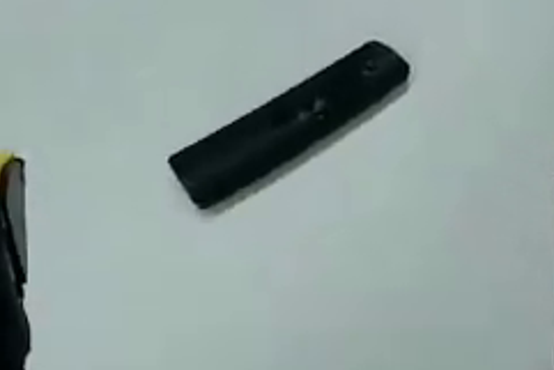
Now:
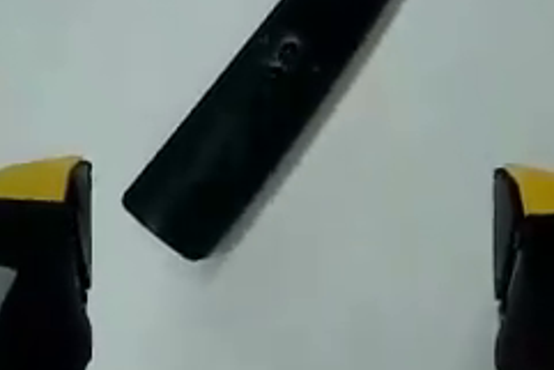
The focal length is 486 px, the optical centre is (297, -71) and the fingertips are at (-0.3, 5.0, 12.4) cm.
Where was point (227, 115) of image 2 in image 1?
[268, 127]
